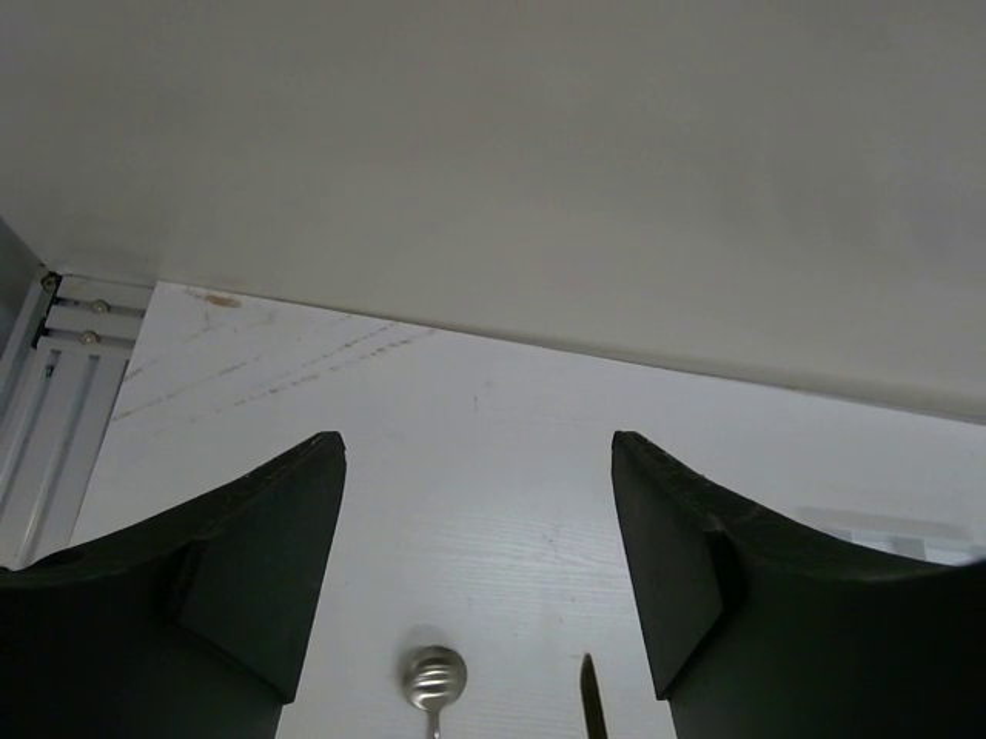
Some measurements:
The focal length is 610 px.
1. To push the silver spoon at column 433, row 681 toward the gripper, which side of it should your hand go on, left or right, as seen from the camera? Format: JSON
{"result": "left"}
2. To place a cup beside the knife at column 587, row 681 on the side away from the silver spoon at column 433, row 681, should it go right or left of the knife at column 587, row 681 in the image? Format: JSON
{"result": "right"}
